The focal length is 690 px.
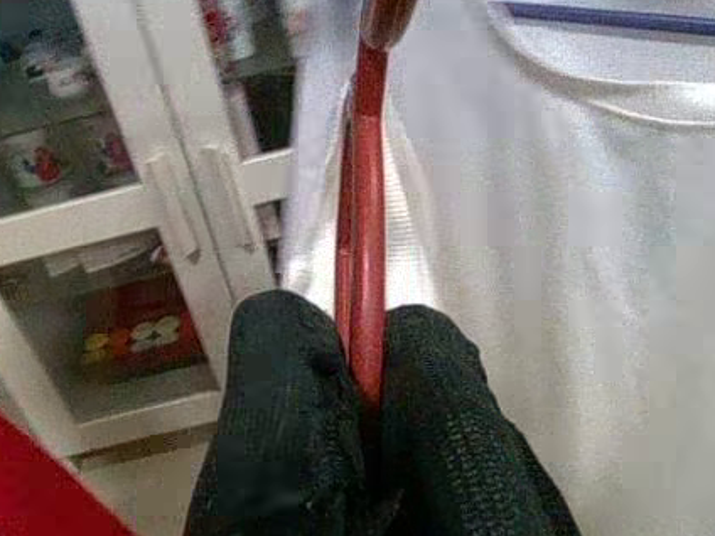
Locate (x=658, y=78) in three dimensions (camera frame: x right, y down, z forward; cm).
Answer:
(11.4, -7.2, 26.7)

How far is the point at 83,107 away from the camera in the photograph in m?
0.75

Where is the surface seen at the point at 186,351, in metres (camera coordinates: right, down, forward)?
(-0.262, 0.127, 1.018)

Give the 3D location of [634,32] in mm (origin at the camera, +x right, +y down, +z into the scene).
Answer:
(103, -88, 263)

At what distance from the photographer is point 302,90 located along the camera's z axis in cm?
36.5

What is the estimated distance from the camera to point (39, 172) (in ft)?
2.65

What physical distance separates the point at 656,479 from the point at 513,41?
0.818 feet

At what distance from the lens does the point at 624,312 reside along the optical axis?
1.101 feet

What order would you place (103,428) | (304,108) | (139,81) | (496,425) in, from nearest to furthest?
1. (496,425)
2. (304,108)
3. (139,81)
4. (103,428)

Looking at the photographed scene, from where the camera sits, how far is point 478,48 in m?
0.30

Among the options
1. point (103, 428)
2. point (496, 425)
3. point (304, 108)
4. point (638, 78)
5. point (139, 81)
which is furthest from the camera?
point (103, 428)

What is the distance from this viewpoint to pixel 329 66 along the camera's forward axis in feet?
1.15

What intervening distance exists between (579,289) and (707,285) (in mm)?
55

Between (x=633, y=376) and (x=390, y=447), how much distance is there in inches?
12.35

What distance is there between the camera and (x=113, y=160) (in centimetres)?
76.6

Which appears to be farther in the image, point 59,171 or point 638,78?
point 59,171

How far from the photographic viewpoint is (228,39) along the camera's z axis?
720mm

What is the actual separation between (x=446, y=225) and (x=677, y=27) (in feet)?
0.49

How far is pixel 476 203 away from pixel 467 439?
0.990 ft

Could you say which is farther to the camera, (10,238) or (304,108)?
(10,238)

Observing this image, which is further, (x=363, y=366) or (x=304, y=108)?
(x=304, y=108)

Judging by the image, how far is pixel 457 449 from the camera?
65mm

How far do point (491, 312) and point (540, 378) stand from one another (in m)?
0.05
